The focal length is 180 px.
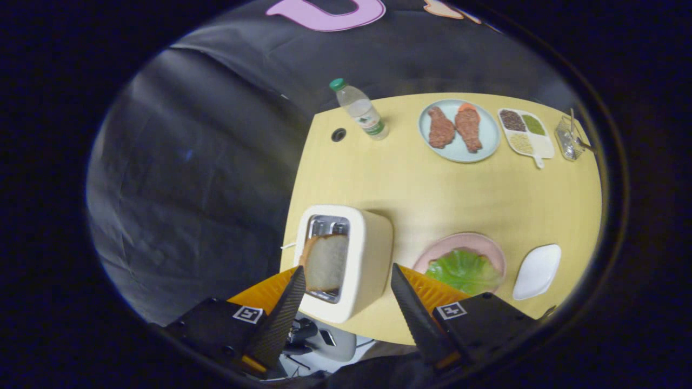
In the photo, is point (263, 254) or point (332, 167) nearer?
point (332, 167)

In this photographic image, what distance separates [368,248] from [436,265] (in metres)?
0.164

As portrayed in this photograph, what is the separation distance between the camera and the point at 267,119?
61.0 cm

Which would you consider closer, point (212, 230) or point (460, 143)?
point (460, 143)

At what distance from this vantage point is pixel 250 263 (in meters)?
0.686

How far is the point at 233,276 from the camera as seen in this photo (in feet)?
2.014

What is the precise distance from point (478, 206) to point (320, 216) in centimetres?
30.9

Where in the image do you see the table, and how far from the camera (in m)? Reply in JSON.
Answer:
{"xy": [432, 189], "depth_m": 0.355}

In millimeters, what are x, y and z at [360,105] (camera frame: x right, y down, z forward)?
(21, -235, 326)

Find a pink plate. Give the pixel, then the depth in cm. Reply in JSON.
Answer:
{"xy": [467, 241], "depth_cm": 27.8}

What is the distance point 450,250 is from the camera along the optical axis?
0.294 meters

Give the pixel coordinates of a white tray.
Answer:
[537, 271]

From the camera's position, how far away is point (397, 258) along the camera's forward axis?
1.164 ft

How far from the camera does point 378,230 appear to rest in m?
0.282

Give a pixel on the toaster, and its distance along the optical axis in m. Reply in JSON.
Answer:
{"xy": [354, 259], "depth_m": 0.222}

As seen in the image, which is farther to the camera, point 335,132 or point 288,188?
point 288,188

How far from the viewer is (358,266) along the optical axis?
0.220 metres

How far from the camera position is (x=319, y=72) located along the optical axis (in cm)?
46.4

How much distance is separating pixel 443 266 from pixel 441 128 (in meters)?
0.352

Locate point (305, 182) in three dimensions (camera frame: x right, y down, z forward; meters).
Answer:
(-0.145, -0.071, 0.552)

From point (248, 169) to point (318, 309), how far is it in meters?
0.633
